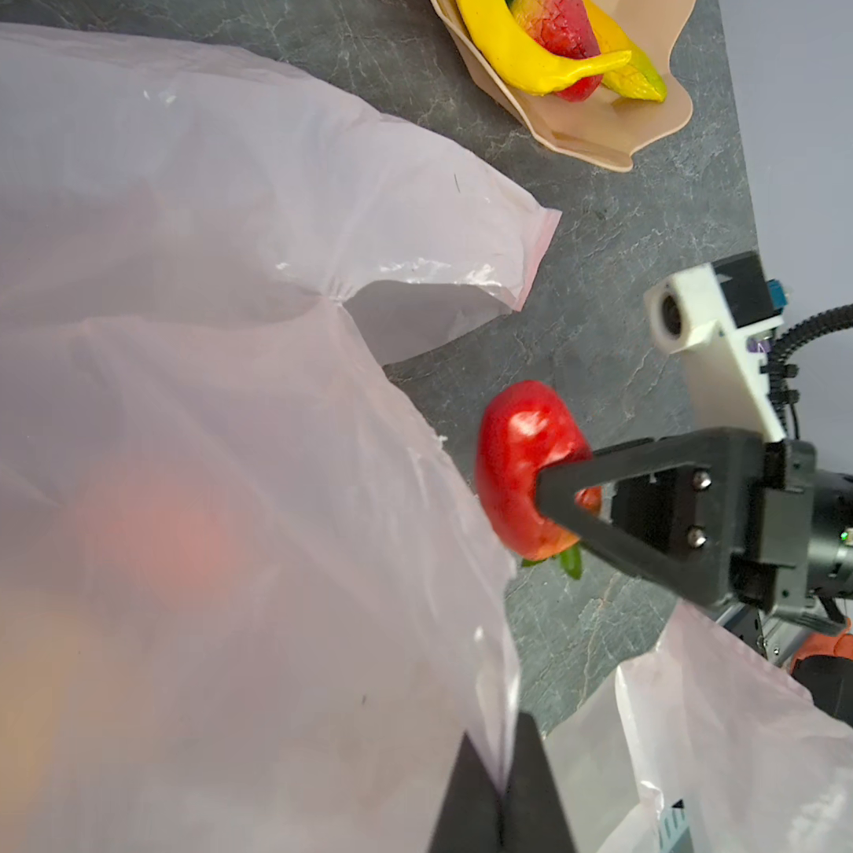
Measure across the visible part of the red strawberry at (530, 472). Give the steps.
Real size ≈ 6.2 cm
Endpoints: (519, 553), (543, 384)
Size in pixels = √((543 - 519)² + (553 - 384)²) = 171 px
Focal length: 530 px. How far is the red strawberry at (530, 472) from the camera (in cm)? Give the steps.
Depth = focal length × real size / size in pixels = 530 × 6.2 / 171 = 19.2 cm
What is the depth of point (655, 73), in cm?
36.4
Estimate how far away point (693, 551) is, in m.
0.184
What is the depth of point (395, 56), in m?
0.310
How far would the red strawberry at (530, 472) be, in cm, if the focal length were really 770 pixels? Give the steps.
Depth = focal length × real size / size in pixels = 770 × 6.2 / 171 = 27.9 cm
